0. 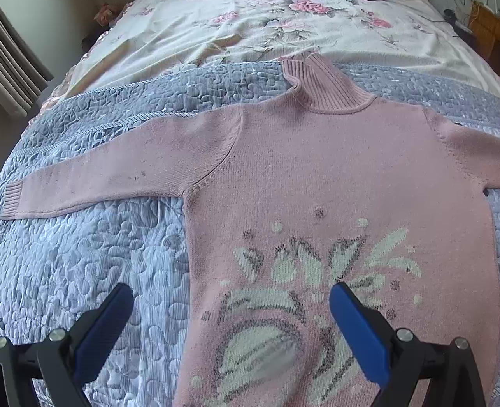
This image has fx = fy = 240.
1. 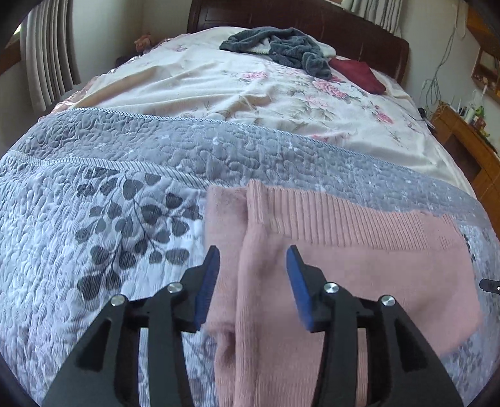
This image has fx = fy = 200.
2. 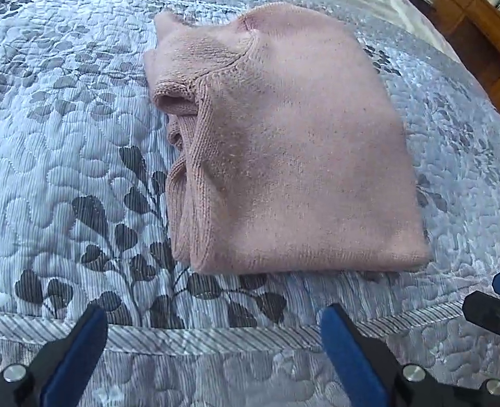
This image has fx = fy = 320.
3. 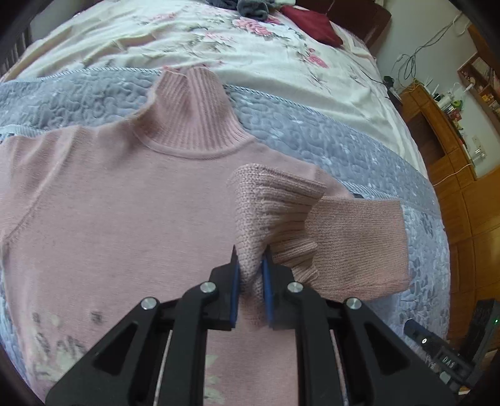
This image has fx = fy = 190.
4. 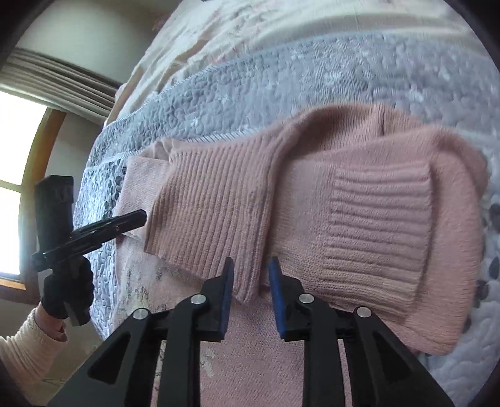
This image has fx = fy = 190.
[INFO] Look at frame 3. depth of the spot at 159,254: 166 mm
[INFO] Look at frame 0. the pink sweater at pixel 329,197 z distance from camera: 290 mm
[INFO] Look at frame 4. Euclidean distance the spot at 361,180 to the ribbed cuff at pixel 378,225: 33 mm
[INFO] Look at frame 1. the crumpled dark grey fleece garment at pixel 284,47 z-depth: 720 mm
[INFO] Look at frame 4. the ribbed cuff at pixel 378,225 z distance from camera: 101 mm
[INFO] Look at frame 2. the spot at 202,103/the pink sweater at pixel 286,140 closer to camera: the spot at 202,103
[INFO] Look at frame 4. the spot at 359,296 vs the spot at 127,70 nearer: the spot at 359,296
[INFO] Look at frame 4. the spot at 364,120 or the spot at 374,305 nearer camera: the spot at 374,305
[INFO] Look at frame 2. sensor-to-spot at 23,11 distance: 305 mm
